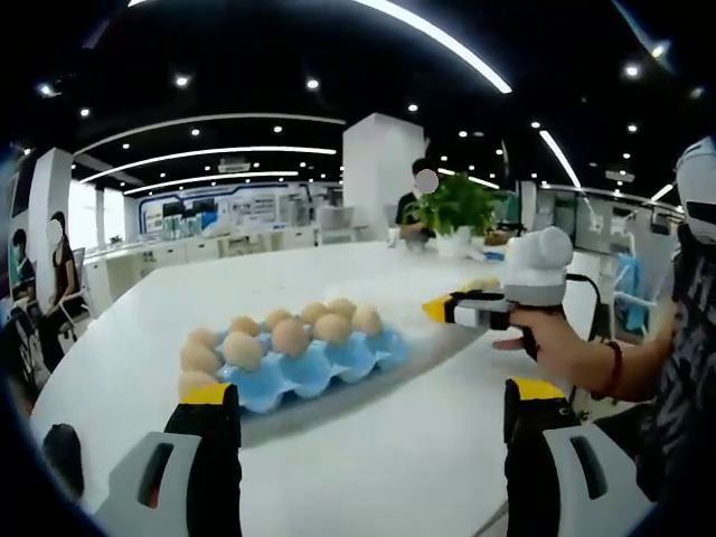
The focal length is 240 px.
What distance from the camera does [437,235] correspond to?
985 mm

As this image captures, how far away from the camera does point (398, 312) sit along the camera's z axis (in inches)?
15.96

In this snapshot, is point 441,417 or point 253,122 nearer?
point 441,417

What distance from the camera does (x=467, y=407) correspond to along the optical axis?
0.18 metres

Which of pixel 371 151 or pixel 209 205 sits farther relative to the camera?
pixel 209 205

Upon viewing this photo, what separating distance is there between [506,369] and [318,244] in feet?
9.57

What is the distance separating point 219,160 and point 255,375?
6591 millimetres

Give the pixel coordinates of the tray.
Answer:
(336, 364)

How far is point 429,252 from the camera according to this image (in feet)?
3.38

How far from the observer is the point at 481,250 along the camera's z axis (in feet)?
2.99

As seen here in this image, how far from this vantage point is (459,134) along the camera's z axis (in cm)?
396.1

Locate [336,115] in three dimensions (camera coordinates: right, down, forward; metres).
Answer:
(-0.552, -2.825, 3.555)

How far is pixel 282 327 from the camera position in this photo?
0.22m

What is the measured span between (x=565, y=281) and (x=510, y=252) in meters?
0.07

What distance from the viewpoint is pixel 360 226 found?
360.8 cm

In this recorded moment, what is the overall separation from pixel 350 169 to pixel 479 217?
11.808ft

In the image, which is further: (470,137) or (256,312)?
(470,137)

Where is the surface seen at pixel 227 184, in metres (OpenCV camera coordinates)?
(-3.678, -2.370, 5.181)
